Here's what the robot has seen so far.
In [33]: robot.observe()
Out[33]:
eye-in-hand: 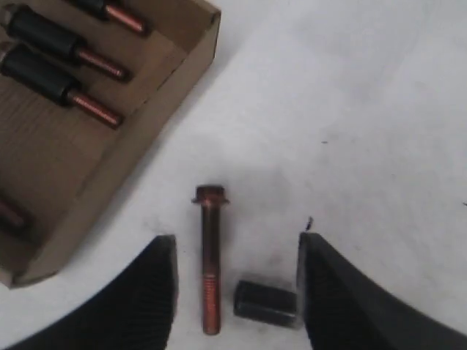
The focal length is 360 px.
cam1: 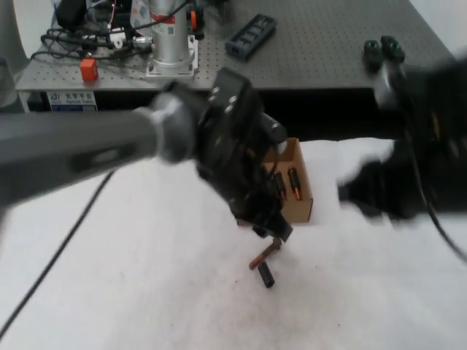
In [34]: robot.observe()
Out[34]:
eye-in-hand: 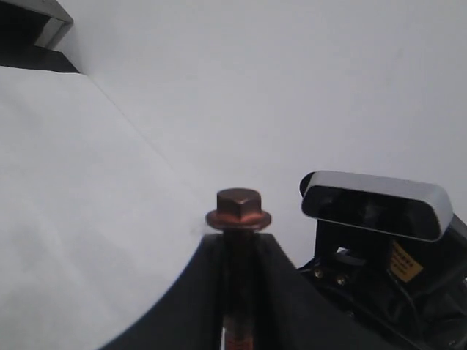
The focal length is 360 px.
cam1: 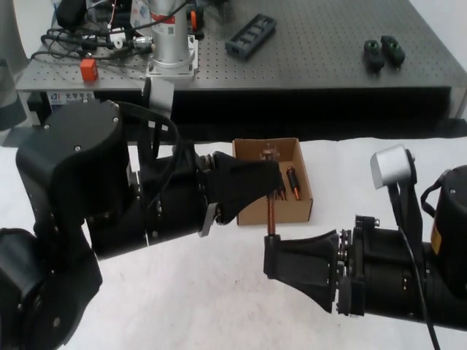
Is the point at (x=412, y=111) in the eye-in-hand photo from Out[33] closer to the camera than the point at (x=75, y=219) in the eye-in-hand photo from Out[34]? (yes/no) Yes.
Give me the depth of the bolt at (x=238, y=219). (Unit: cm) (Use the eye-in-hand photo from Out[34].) 10.4
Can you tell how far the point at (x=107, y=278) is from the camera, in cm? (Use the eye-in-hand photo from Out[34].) 44.1
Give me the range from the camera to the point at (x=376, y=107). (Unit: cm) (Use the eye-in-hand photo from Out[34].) 60.4
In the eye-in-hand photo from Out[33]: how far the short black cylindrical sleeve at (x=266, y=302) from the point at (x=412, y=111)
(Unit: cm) 17.2
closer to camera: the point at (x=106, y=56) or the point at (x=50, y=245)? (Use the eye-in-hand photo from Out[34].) point at (x=50, y=245)
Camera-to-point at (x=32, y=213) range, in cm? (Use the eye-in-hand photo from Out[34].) 42.1
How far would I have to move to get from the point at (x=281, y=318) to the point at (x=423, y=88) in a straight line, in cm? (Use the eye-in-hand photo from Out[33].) 19.6
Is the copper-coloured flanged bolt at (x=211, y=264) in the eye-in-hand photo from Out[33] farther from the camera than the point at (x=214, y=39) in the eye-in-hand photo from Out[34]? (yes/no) No.
